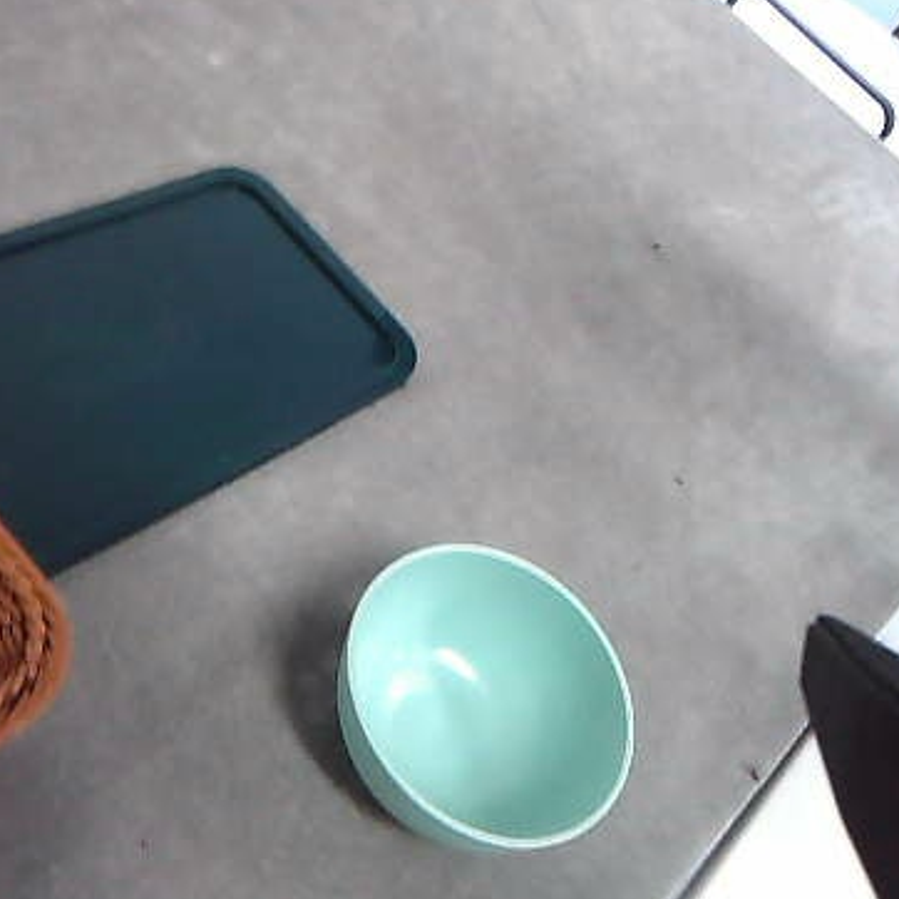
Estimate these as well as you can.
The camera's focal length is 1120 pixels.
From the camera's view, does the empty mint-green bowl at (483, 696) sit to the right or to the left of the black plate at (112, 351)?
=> right
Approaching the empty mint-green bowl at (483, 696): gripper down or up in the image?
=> down
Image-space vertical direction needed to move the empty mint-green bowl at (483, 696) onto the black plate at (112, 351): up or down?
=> up
